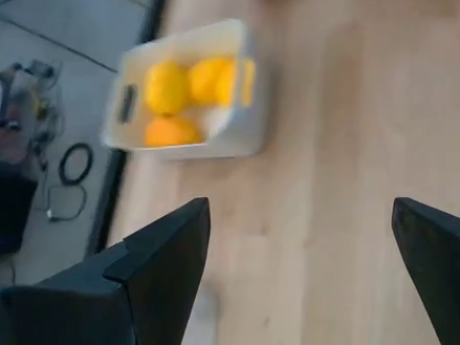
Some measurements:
If the arm's fingers were set just wide enough for the yellow fruit at (x=167, y=87), would they be too wide for the white basket at (x=234, y=128)?
No.

If each were laid down on its own shelf, which would need the shorter shelf, the yellow fruit at (x=167, y=87) or the white basket at (x=234, y=128)?
The yellow fruit.

